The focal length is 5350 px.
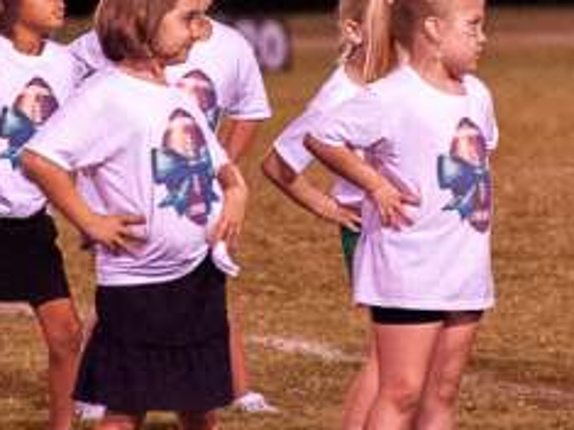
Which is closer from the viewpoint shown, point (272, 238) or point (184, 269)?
point (184, 269)

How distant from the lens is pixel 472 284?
12.2 m

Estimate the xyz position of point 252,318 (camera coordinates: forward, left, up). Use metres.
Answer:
(19.30, 0.12, -0.37)

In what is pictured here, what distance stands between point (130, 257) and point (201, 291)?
0.67 ft

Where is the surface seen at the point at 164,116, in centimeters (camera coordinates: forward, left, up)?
(1138, 26, 21)

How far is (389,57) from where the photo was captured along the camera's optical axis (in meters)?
12.4

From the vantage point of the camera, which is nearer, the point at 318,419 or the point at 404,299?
the point at 404,299

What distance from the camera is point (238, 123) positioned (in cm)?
1515

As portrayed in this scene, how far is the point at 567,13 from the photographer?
48.6 metres

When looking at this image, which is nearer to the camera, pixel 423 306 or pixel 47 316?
pixel 423 306

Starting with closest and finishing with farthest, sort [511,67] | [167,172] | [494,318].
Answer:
[167,172]
[494,318]
[511,67]

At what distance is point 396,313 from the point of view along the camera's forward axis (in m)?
12.2

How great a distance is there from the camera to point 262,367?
17.4 m

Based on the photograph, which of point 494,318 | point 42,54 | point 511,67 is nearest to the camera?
point 42,54

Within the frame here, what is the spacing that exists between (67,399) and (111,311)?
2.95m

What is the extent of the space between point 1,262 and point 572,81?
22185mm

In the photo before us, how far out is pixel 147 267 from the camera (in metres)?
11.4

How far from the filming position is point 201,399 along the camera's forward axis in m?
11.4

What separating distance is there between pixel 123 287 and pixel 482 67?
1059 inches

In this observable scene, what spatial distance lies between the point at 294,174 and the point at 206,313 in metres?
1.16

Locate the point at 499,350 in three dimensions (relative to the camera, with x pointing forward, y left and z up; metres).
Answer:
(18.05, -0.72, -0.46)

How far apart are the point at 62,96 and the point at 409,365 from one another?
6.93 feet

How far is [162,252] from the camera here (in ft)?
37.3
